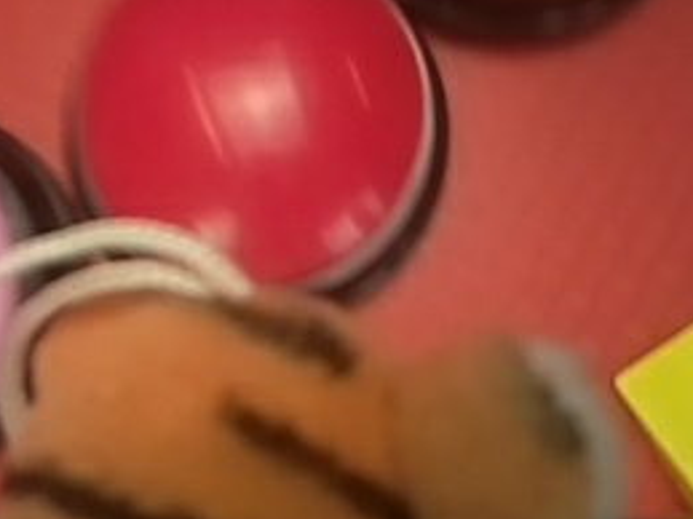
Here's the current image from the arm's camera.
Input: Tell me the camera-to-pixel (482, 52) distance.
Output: 21.5 centimeters
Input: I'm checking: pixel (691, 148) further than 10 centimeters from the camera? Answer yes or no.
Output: yes
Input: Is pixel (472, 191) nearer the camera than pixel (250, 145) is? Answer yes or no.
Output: no
